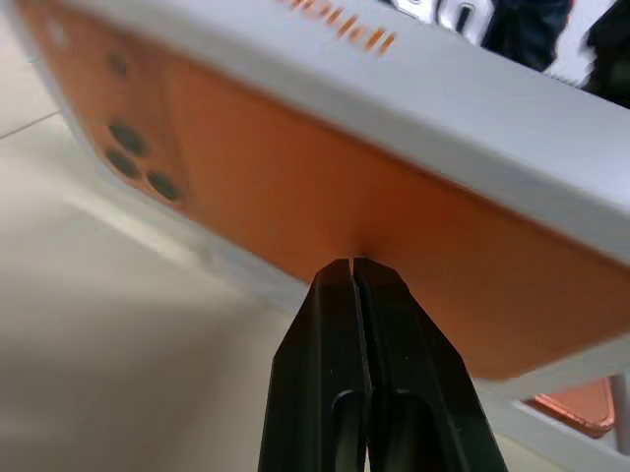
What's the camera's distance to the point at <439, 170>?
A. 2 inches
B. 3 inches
B
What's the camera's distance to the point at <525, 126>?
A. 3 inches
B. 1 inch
A
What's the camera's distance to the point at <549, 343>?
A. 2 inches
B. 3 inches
B
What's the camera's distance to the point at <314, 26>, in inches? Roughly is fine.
3 inches
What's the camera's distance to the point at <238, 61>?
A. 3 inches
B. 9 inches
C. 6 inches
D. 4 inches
A
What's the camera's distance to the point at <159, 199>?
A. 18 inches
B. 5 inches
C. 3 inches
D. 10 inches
B
